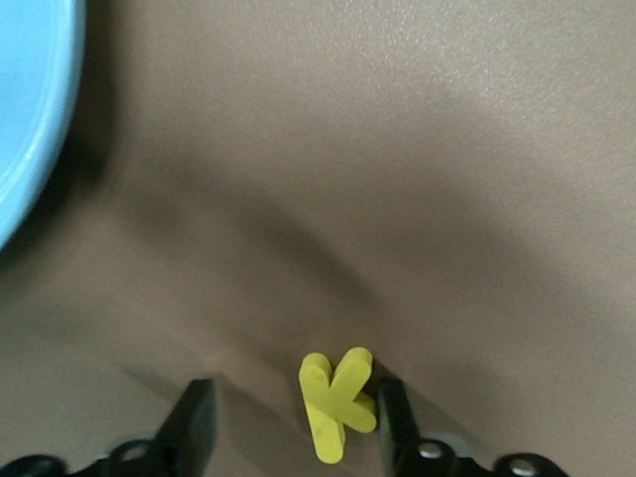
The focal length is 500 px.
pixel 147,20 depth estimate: 14 cm.
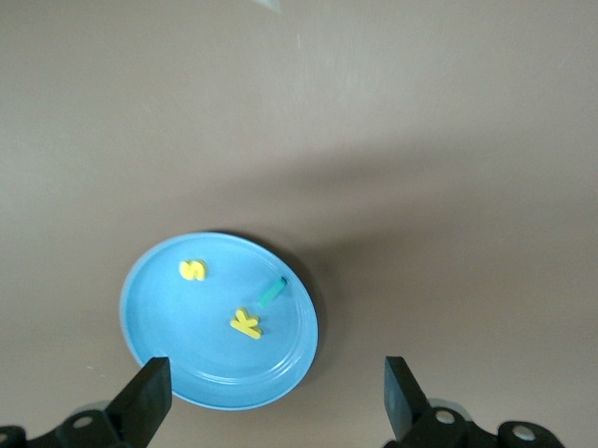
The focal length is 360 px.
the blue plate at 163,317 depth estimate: 38 cm.
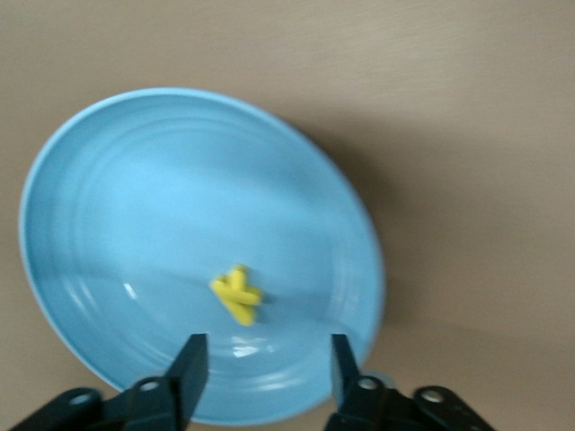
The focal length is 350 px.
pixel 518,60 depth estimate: 15 cm.
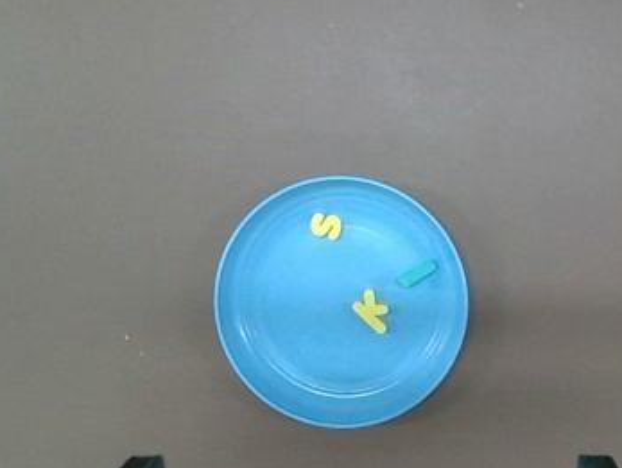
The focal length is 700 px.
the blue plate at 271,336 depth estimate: 57 cm.
